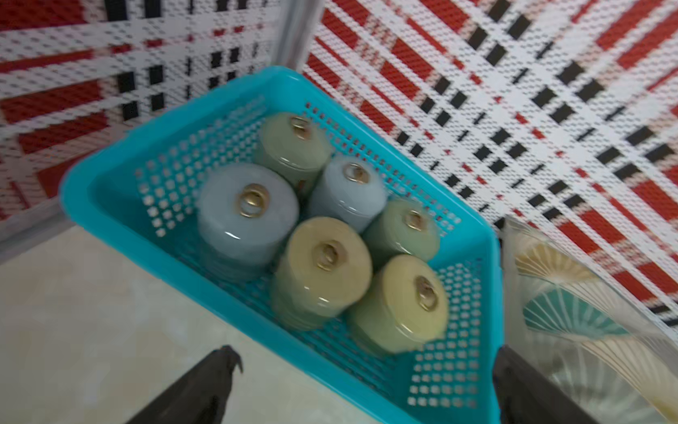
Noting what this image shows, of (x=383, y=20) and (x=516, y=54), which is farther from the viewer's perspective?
(x=383, y=20)

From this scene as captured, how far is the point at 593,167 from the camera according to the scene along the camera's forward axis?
337 mm

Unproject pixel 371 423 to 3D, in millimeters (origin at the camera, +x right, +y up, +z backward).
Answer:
(33, -196, -270)

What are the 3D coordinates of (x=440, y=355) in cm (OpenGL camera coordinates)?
(11.0, -14.4, -28.8)

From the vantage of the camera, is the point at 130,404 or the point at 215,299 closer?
the point at 215,299

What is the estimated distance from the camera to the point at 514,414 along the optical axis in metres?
0.08

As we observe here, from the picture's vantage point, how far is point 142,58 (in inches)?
10.97

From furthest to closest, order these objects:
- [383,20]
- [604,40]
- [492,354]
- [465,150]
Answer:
1. [465,150]
2. [383,20]
3. [604,40]
4. [492,354]

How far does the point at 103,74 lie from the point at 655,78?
550mm

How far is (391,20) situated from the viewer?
1.194 ft

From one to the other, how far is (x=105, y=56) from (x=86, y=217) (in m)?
0.16

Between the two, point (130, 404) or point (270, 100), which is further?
point (270, 100)

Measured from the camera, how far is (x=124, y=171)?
20.5 cm

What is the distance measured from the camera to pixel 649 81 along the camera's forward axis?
266 mm

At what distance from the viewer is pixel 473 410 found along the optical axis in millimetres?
225

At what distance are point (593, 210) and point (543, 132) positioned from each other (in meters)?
0.14

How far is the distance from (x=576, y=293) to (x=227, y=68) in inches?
20.86

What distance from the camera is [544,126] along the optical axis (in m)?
0.34

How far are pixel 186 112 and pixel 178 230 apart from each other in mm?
114

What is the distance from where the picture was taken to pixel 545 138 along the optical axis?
1.144 feet

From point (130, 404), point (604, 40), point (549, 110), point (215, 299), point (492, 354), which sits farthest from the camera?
point (549, 110)

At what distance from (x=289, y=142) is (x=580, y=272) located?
15.69 inches

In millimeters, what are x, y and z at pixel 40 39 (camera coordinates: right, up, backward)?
(-212, 116, -210)
